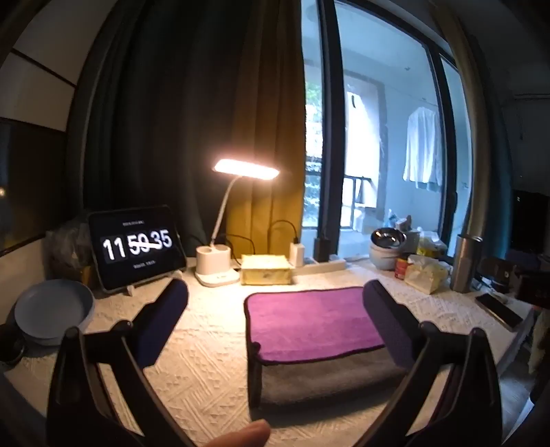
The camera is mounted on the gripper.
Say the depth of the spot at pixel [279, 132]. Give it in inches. 21.7
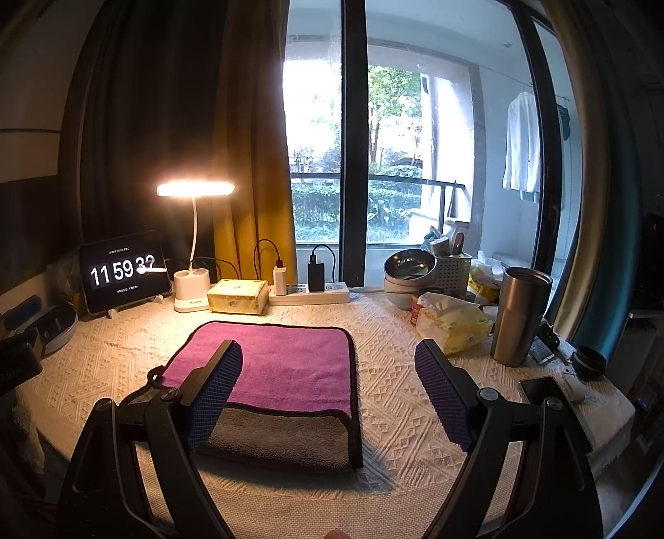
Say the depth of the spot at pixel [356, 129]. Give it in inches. 25.2
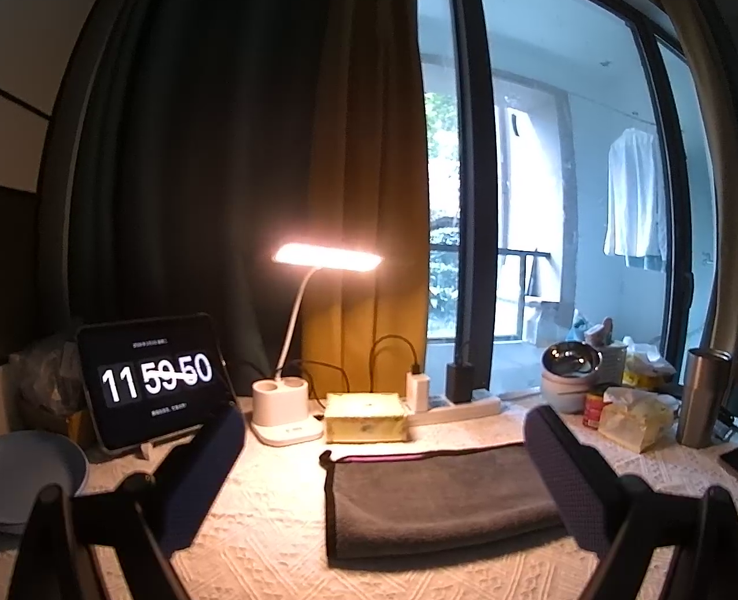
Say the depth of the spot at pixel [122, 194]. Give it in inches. 20.3
